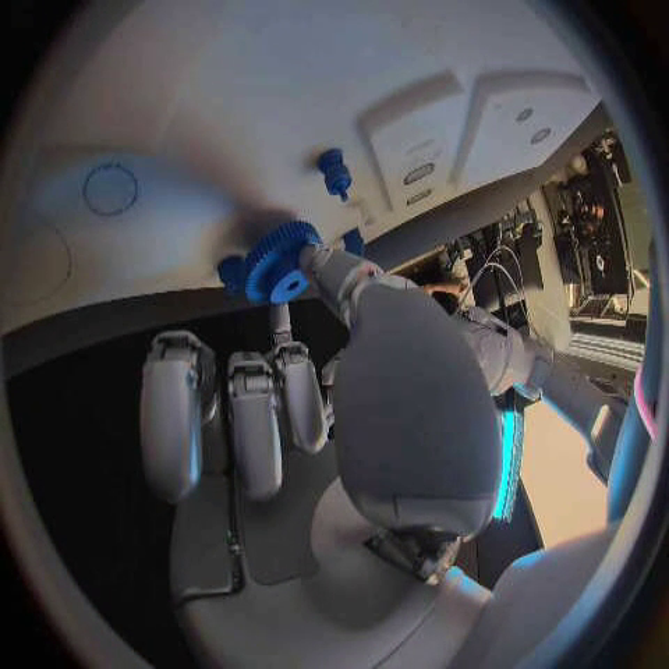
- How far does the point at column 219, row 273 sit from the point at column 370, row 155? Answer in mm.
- roughly 123mm
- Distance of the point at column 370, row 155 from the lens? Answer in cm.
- I'd say 9.0cm.
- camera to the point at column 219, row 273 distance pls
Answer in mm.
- 127mm or so.
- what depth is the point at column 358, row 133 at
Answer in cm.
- 7.2cm from the camera.
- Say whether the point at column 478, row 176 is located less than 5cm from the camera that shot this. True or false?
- False.
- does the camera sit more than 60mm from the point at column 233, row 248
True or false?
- True.
